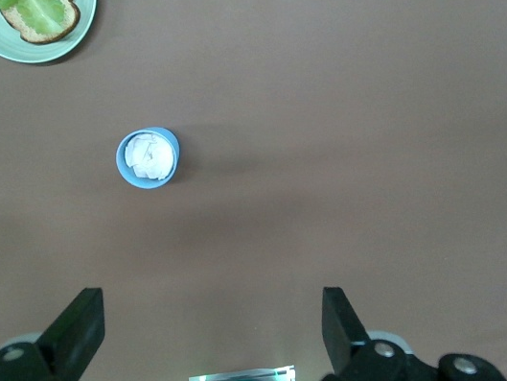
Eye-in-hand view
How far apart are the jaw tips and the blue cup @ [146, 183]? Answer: 35.4 centimeters
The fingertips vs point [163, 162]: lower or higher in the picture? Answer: lower
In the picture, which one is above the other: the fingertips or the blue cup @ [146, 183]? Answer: the blue cup @ [146, 183]
